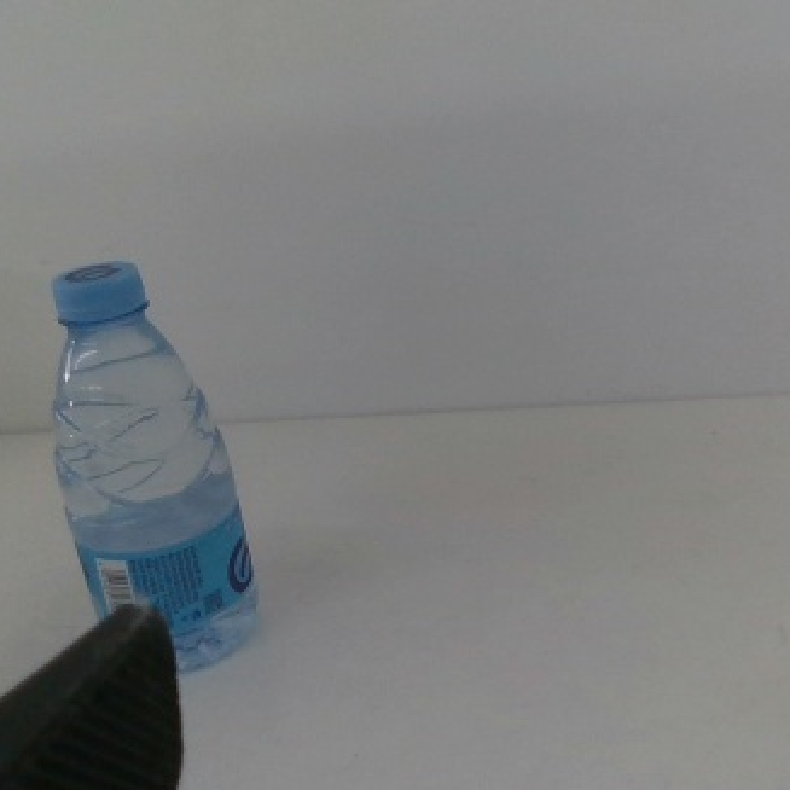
Operator: In this picture, how far from the camera is the bottle at [143, 467]?
Robot: about 40.7 centimetres
Operator: Give me a length estimate for the bottle at [143, 467].
Robot: about 16.3 centimetres
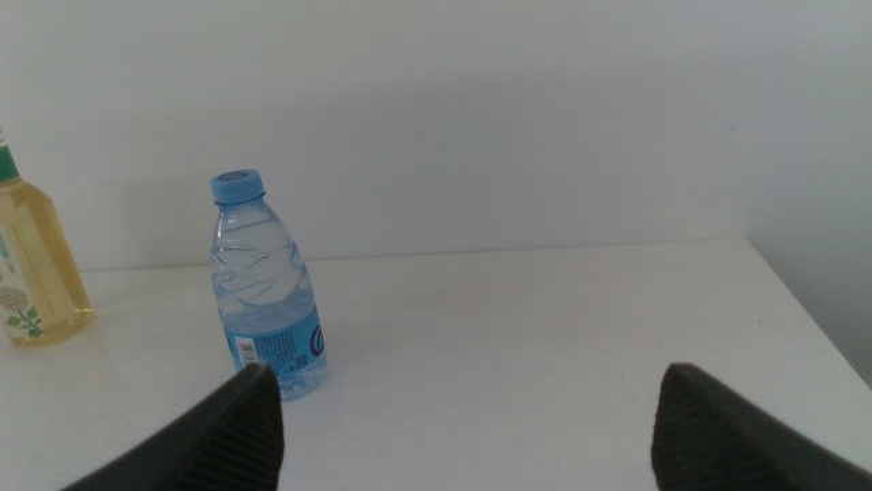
Operator: In this picture, how far from the camera is the bottle at [262, 285]?
Robot: about 40.7 centimetres
